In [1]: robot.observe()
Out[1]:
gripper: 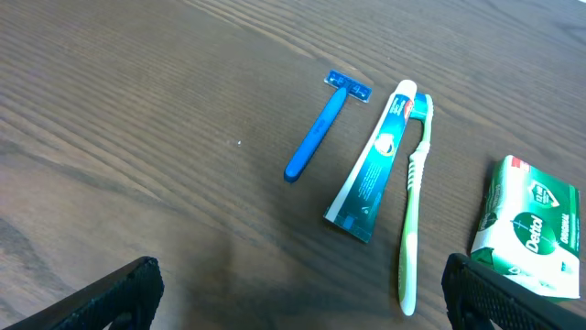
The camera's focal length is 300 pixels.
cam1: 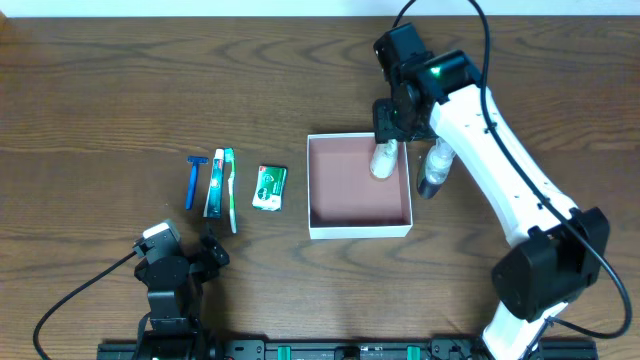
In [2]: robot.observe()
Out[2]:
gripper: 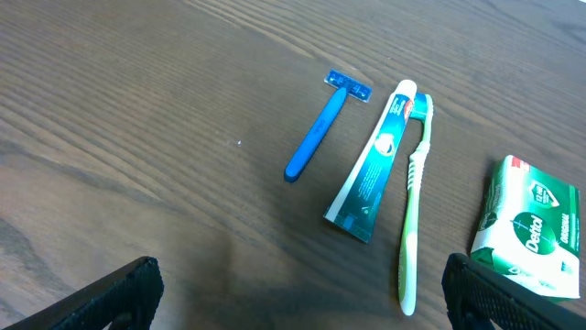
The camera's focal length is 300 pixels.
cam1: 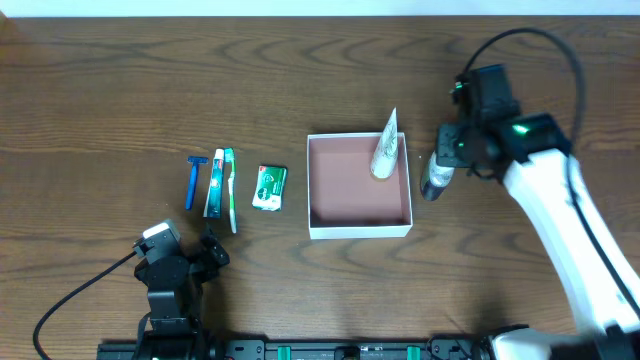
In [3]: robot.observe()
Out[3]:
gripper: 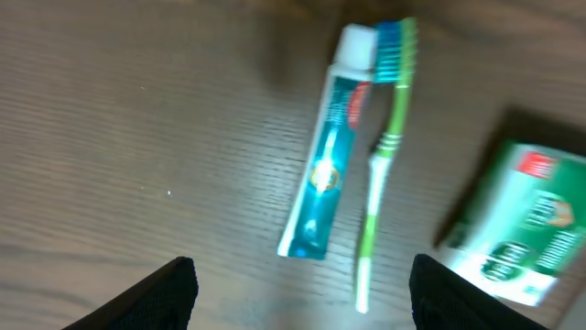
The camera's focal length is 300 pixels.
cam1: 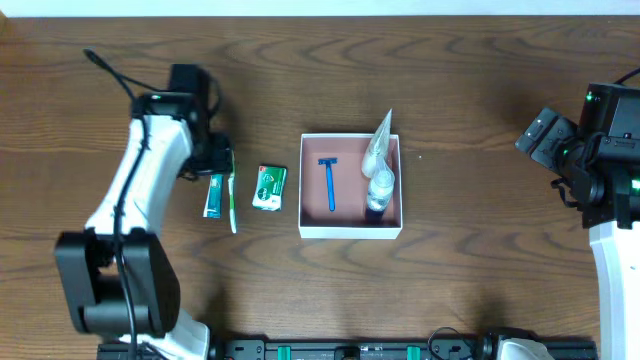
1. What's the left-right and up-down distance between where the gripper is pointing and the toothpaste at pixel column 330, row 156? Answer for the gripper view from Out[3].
Right: 0.8 inches, then up: 0.2 inches
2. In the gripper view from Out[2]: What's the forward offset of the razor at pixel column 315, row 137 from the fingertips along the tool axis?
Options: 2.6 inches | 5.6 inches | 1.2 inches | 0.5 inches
5.6 inches
